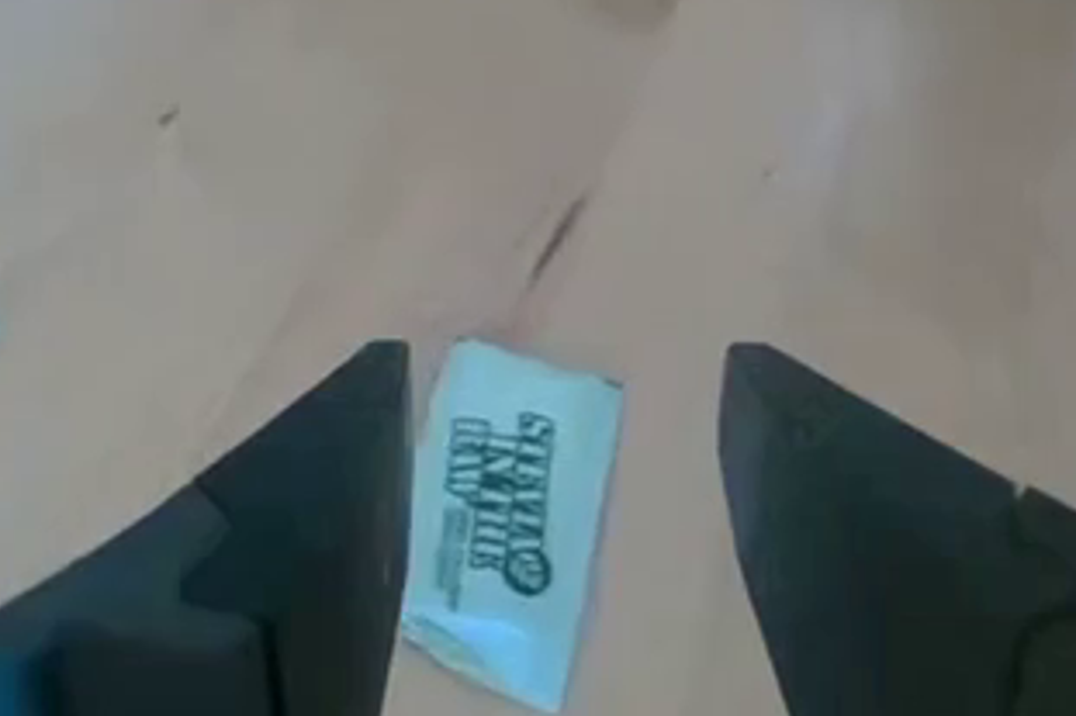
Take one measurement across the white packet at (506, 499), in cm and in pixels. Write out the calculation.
Physical span ≈ 6.0 cm
Edge pixels: (473, 679), (533, 360)
Apparent span = √((533 − 473)² + (679 − 360)²) = 325 px
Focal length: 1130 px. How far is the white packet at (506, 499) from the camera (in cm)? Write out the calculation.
Depth = focal length × physical span ÷ apparent span = 1130 × 6.0 ÷ 325 = 20.9 cm
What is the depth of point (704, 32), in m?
0.278
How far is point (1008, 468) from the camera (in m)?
0.218
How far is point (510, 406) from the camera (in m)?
0.210
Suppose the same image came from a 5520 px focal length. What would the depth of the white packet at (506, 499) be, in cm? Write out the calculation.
Depth = focal length × physical span ÷ apparent span = 5520 × 6.0 ÷ 325 = 101.9 cm
